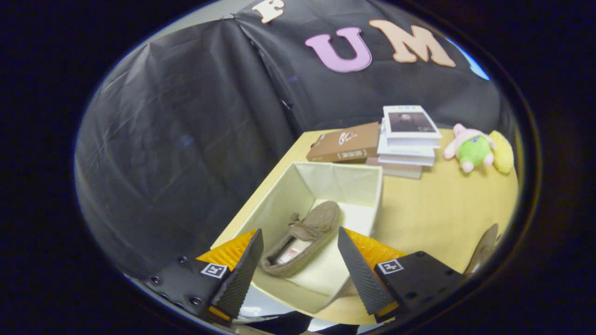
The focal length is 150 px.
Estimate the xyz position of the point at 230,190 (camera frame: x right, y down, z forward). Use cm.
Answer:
(-34.5, 9.5, 68.6)

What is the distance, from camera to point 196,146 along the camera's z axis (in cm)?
55.2

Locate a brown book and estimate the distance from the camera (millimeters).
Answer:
(347, 143), 500 millimeters

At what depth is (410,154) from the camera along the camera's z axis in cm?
32.8

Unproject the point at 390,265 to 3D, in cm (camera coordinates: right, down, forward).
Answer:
(5.4, 6.4, 6.4)

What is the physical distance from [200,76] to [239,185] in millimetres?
700

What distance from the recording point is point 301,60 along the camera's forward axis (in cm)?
64.0

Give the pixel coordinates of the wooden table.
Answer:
[442, 214]

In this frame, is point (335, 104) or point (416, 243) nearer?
point (416, 243)

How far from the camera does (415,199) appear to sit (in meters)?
0.310

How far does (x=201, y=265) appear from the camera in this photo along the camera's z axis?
0.062 metres

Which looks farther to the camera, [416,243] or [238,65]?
[238,65]

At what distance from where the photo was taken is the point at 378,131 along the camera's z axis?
45.7 centimetres

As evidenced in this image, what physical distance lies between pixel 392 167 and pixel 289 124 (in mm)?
783

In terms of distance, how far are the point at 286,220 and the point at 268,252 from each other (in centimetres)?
9.5

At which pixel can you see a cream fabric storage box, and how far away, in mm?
(347, 186), 312 mm

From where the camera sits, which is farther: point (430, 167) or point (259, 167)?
point (259, 167)

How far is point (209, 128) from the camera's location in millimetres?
584

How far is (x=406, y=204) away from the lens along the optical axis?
1.033 ft

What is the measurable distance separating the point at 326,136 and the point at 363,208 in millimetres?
423
